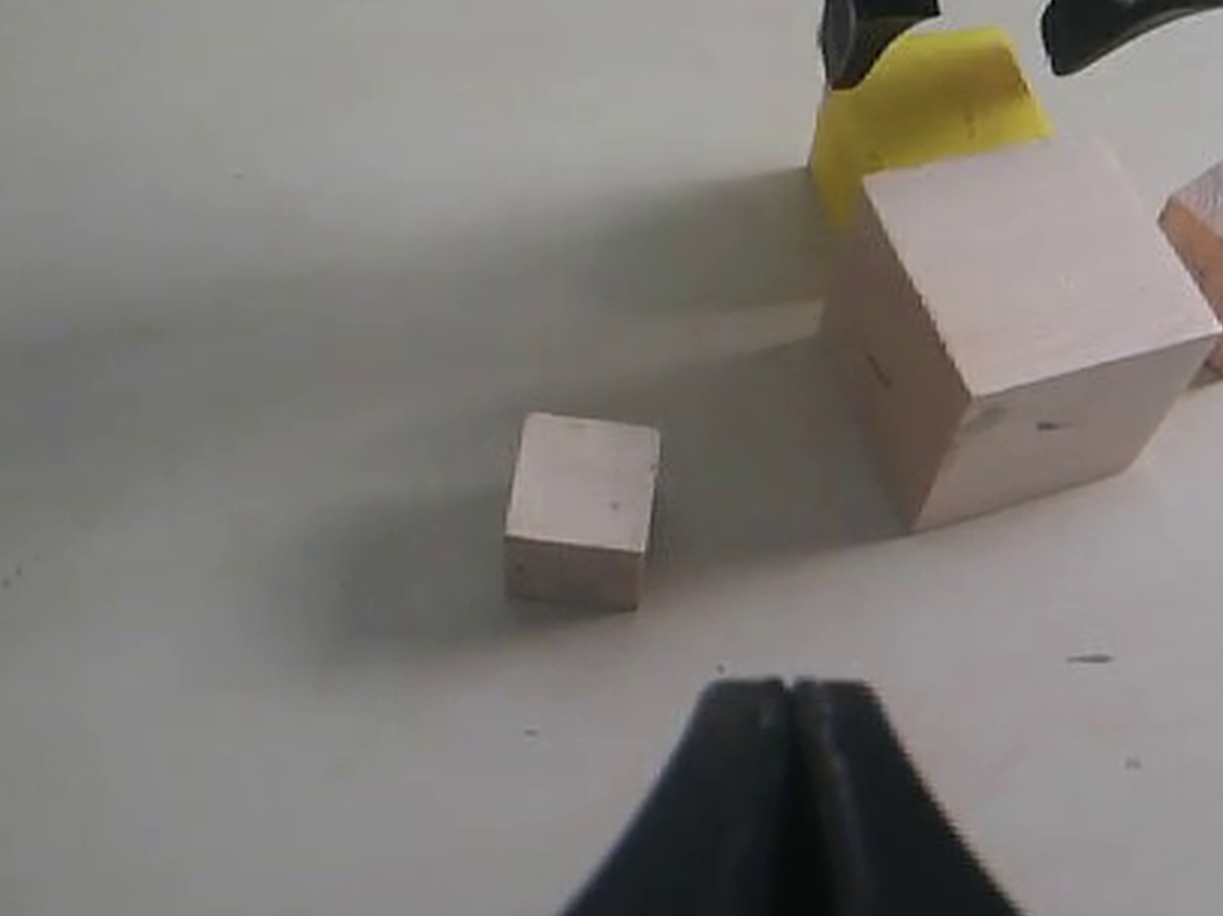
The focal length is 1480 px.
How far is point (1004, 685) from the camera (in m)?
0.431
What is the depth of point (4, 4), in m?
0.525
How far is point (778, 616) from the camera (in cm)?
43.4
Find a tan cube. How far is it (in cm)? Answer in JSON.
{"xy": [1016, 329], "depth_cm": 40.2}
